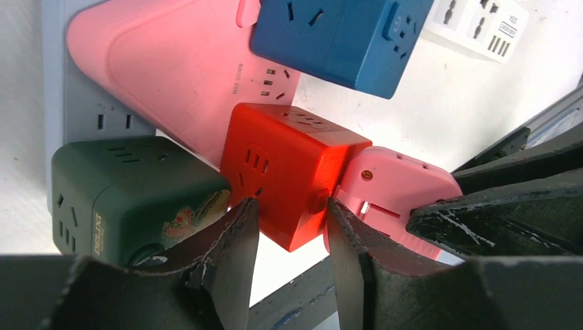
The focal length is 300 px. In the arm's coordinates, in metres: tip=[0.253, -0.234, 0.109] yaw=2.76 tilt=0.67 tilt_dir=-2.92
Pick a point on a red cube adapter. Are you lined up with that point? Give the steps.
Red cube adapter: pixel (290, 150)
Going straight down, the gripper lands at: (291, 200)
Error right in the image ≈ 0.003 m
Error up in the image ≈ 0.026 m
Image right, in the arm's axes = (cos(yaw), sin(yaw)) = (cos(2.76), sin(2.76)) = (-0.928, 0.372)
Image up, in the arm's axes = (-sin(yaw), cos(yaw)) = (-0.372, -0.928)
Move = error right × image right + error up × image up = 0.003 × (-0.928, 0.372) + 0.026 × (-0.372, -0.928) = (-0.012, -0.023) m
New position = tip + move = (0.253, -0.234) + (-0.012, -0.023) = (0.241, -0.257) m
Length of the move = √((-0.012)² + (-0.023)²) = 0.026 m
Lined up (within 0.02 m)? 0.026 ≥ 0.02, so no
